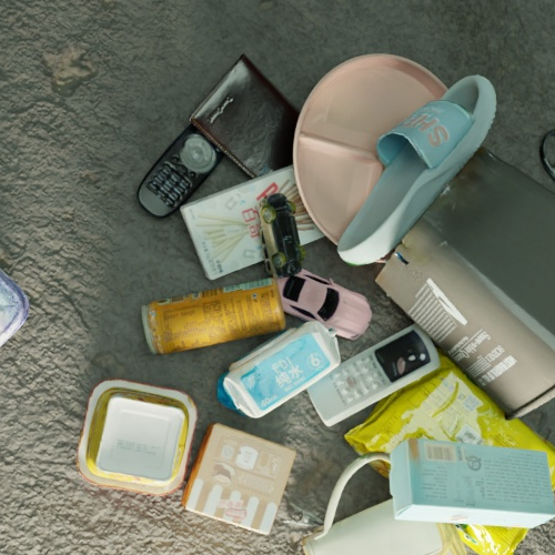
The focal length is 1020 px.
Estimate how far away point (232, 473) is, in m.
1.054
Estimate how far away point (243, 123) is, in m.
1.117
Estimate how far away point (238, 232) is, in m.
1.113
